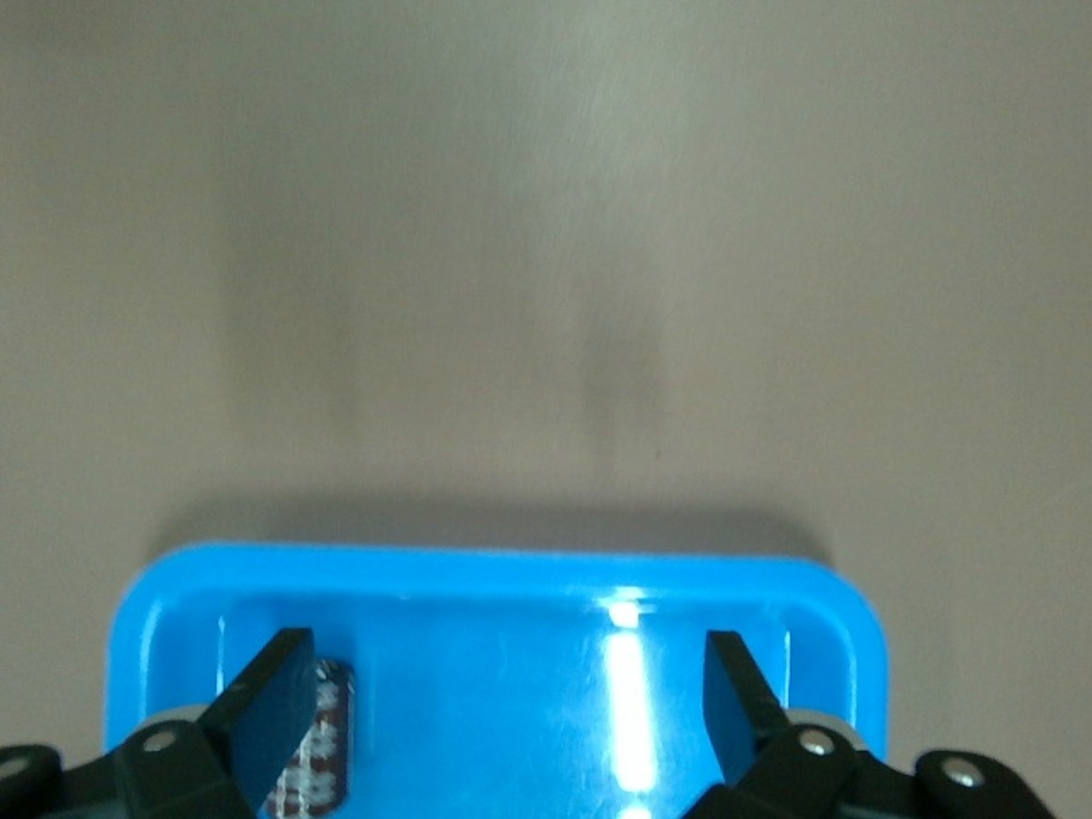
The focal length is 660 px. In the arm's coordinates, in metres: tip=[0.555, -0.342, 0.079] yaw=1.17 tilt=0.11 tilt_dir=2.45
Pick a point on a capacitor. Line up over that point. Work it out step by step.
Capacitor: at (321, 758)
Where the gripper would land: (515, 610)
Offset right in the picture ≈ -0.066 m
Offset up in the picture ≈ -0.050 m
Picture right, in the arm's axes = (cos(yaw), sin(yaw)) = (cos(1.17), sin(1.17)) = (0.390, 0.921)
Picture up, in the arm's axes = (-sin(yaw), cos(yaw)) = (-0.921, 0.390)
Move = offset right × picture right + offset up × picture up = -0.066 × (0.390, 0.921) + (-0.050) × (-0.921, 0.390) = (0.020, -0.080) m
New position = tip + move = (0.555, -0.342) + (0.020, -0.080) = (0.575, -0.422) m
Distance to move = √(0.020² + (-0.080)²) = 0.082 m
Lined up to begin with (within 0.02 m)? 0.082 ≥ 0.02, so no
